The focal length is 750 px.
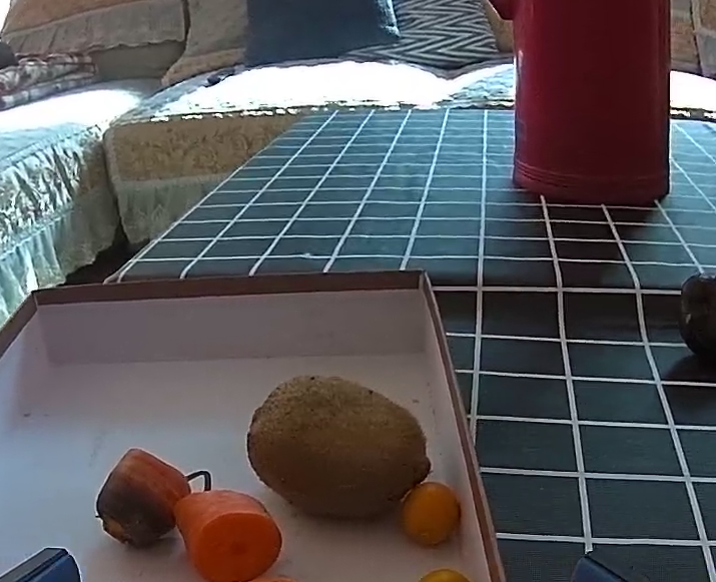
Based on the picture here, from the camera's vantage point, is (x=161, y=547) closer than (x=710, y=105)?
Yes

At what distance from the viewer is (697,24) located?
1795mm

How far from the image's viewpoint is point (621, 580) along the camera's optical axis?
4.47 inches

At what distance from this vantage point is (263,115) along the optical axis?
4.796ft

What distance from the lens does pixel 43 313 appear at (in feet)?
1.224

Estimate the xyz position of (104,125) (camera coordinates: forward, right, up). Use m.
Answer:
(1.641, -0.580, 0.394)

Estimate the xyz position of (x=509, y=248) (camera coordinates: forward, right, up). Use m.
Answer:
(0.481, 0.098, 0.028)

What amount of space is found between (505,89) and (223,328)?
1.171 metres

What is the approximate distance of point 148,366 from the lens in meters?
0.380

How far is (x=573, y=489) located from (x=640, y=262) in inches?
8.35

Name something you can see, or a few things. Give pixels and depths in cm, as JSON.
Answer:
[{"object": "box", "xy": [229, 297], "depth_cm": 37.2}]

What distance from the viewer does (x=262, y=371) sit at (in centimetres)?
37.0

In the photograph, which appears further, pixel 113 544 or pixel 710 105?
pixel 710 105

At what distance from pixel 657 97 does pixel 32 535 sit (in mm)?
525

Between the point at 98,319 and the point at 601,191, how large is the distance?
1.267 ft

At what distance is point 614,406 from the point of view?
1.111 ft

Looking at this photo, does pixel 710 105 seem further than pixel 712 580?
Yes

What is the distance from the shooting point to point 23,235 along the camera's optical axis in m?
1.357
